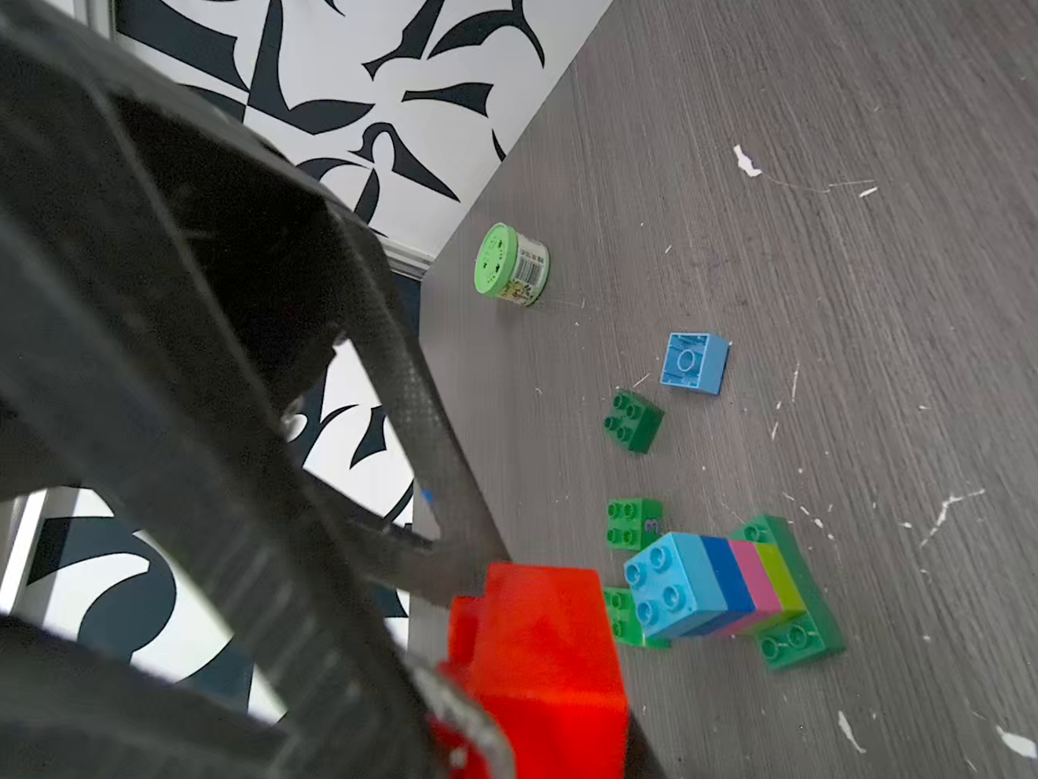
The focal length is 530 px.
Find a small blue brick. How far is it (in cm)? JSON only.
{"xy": [697, 352], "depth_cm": 33.2}
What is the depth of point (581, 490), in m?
0.42
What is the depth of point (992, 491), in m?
0.21
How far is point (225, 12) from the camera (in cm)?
59.5
